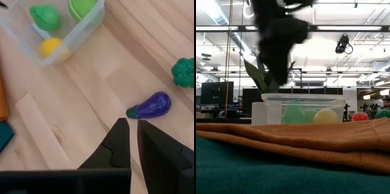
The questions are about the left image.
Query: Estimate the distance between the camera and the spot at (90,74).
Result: ~38.5 centimetres
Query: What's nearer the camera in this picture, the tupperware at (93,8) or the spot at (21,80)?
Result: the tupperware at (93,8)
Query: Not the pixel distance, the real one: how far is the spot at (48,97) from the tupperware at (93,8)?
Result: ~18.8 centimetres
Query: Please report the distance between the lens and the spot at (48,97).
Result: ~40.9 centimetres
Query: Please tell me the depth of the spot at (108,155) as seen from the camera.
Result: ~6.7 centimetres
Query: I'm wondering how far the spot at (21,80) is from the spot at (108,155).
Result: ~40.7 centimetres
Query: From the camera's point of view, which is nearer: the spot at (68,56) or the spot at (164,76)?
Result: the spot at (164,76)
